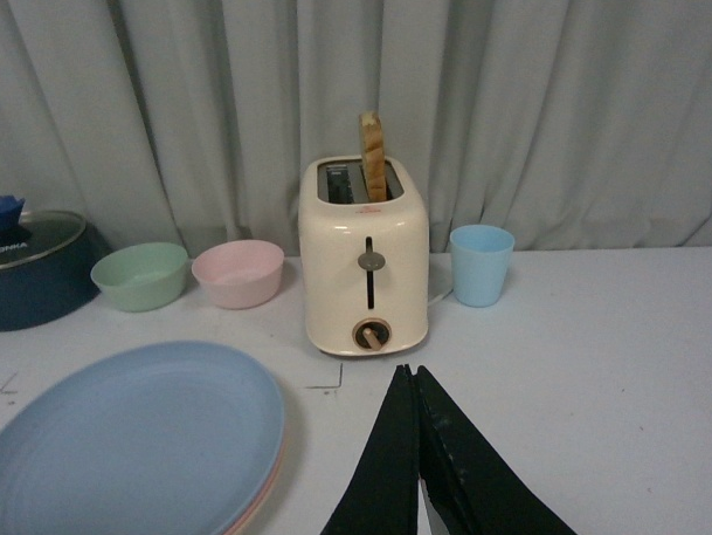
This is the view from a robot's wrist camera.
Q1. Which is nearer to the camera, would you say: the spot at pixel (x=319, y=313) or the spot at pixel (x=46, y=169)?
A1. spot at pixel (x=319, y=313)

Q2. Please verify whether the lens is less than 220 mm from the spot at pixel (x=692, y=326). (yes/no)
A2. No

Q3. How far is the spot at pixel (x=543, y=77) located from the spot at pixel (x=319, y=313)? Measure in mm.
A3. 378

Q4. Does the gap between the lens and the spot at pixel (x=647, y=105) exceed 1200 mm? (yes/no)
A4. No

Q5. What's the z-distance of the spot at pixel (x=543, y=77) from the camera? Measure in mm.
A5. 545

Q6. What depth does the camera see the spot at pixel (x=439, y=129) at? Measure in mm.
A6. 590

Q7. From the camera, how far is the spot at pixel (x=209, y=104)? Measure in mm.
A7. 560

